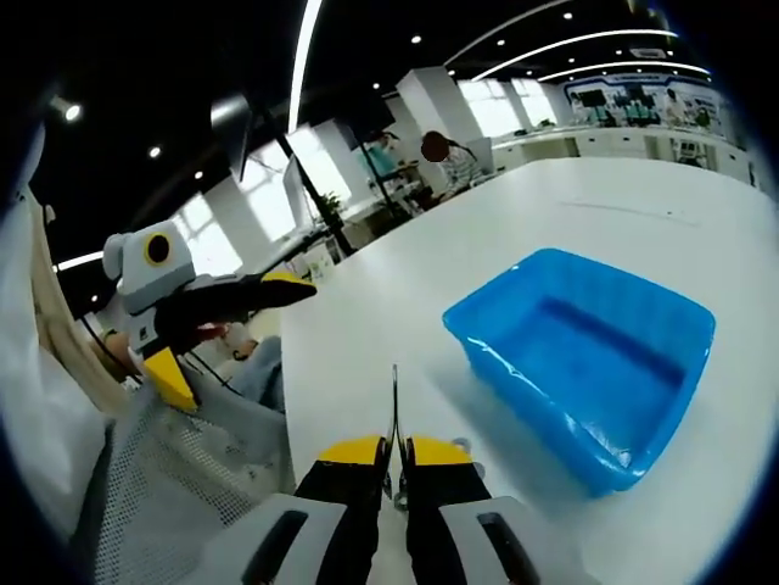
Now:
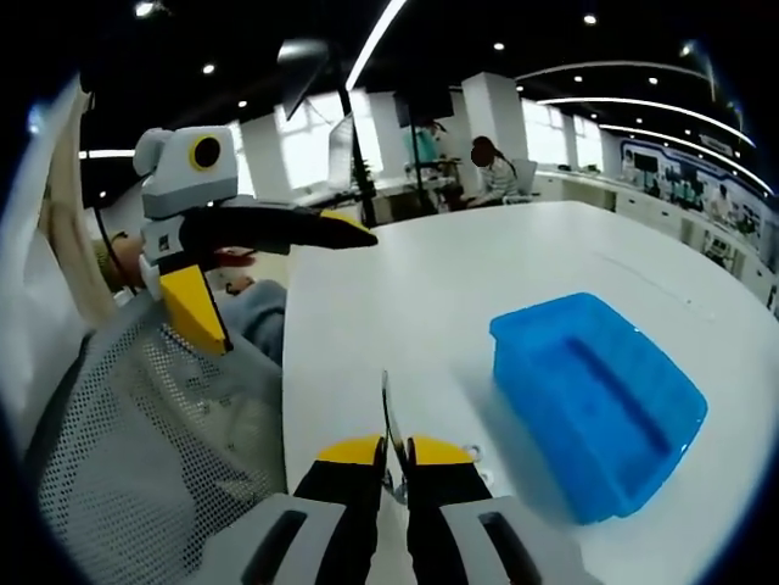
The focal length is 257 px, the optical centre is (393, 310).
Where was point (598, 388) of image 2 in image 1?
[587, 343]
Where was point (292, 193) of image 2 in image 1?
[272, 245]
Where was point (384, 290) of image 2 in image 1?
[362, 315]
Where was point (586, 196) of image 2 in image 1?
[547, 152]
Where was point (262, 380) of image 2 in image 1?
[268, 429]
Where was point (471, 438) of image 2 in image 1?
[458, 433]
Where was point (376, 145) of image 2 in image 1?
[337, 174]
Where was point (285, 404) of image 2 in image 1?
[291, 444]
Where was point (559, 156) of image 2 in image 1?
[511, 124]
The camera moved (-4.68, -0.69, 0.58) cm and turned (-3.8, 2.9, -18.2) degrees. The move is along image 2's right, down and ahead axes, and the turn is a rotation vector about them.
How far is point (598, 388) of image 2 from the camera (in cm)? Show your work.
In image 1: (587, 343)
Lens distortion: too large to triangulate
Depth by eye ≈ 16.2 cm
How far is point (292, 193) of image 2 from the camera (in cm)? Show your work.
In image 1: (272, 245)
Lens distortion: too large to triangulate
Depth by eye ≈ 364.0 cm
